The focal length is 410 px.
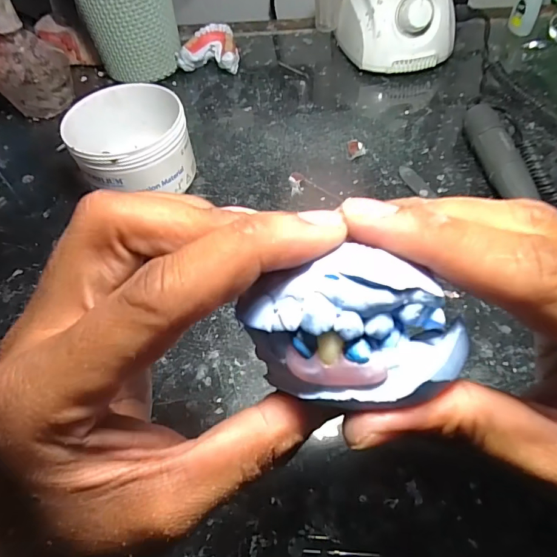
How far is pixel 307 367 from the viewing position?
4.11 inches

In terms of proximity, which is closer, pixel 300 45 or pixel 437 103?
pixel 437 103

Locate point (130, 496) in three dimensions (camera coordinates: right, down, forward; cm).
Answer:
(-4.0, 5.8, 11.1)

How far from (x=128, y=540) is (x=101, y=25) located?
0.446m

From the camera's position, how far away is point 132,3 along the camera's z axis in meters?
0.386

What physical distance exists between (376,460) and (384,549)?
0.041 m

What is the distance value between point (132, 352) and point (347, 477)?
0.548ft

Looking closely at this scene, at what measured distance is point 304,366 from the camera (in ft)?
0.343

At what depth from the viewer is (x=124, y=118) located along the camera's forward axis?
0.355 meters

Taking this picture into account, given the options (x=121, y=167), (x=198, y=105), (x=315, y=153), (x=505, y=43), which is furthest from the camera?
(x=505, y=43)

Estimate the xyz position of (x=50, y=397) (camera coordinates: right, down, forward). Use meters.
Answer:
(-0.052, 0.027, 0.094)

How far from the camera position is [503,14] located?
1.602 ft

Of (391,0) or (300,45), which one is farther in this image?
(300,45)

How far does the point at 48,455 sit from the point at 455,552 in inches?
7.61

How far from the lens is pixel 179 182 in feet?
1.103

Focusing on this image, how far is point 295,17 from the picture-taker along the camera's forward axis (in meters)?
0.532

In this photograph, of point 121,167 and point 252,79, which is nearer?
point 121,167

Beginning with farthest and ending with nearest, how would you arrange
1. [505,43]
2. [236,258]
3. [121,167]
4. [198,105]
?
[505,43], [198,105], [121,167], [236,258]

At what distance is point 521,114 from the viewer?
0.389 m

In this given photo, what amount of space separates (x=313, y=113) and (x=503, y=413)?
361 mm

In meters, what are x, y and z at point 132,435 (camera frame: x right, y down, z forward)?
(-0.040, 0.043, 0.113)

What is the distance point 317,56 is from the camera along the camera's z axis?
47.1 cm

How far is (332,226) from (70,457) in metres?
0.087
